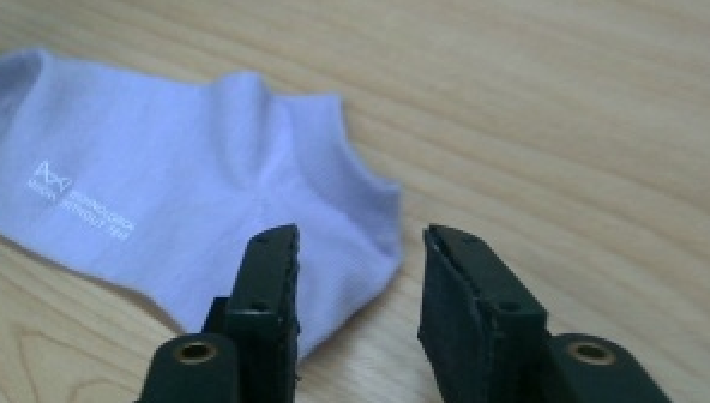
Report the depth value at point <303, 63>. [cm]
Relative to the camera, point <303, 63> sits at a depth of 19.8 centimetres.
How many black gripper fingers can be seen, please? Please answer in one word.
Two
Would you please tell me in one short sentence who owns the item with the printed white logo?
I'm afraid I can't tell who owns it from the photo.
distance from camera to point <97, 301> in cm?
Point <97, 301> appears at a camera distance of 14.7 centimetres.
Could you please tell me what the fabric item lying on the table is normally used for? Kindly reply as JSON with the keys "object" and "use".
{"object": "sock", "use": "worn on the foot for warmth and comfort"}
